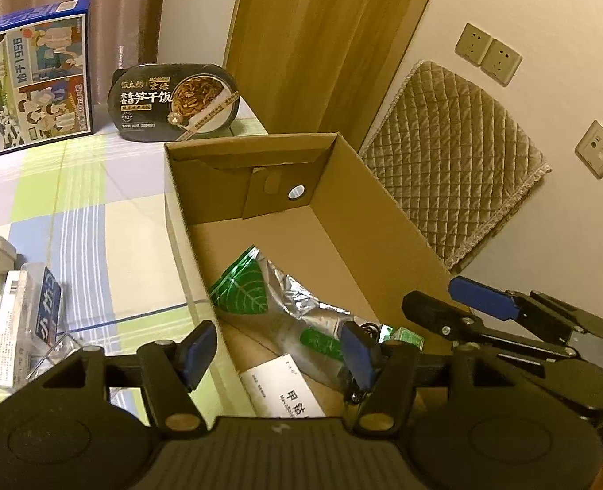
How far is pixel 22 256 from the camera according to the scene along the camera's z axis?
29.4cm

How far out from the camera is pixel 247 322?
32.3 cm

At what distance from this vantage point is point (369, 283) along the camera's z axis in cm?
39.8

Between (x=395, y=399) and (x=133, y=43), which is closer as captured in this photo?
(x=395, y=399)

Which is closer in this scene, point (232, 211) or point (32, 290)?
point (32, 290)

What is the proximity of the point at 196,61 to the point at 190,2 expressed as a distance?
208 mm

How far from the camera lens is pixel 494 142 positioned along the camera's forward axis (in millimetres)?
597

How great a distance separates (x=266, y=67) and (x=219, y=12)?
165mm

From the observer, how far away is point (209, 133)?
504mm

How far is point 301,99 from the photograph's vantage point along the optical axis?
29.93 inches

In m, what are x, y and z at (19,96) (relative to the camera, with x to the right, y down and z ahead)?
(-0.413, -0.225, 0.318)

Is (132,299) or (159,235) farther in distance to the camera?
(159,235)

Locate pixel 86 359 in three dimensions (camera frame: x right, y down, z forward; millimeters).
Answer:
(-61, 33, 76)

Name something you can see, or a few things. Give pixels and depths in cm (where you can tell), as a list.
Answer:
- blue milk box [12, 80]
- white leaflet [282, 391]
- open cardboard box [379, 231]: 36.3 cm
- black rice meal tray [173, 100]: 44.6 cm

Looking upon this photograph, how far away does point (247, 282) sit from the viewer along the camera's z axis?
32.8 centimetres

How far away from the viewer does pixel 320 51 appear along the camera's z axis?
66.4 cm

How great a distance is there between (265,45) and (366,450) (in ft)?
2.319

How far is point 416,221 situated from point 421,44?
48.2 cm
